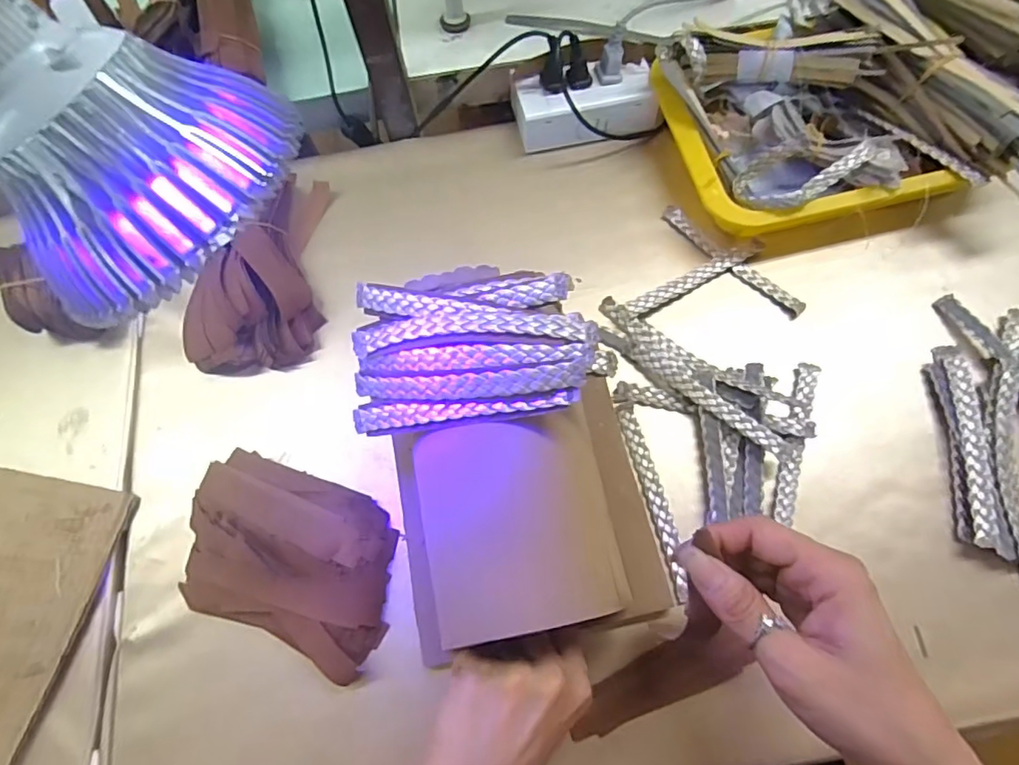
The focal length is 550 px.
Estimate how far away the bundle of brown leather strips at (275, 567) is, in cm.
36.5
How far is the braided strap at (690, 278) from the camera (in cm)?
43.4
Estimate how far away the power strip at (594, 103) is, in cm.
49.1
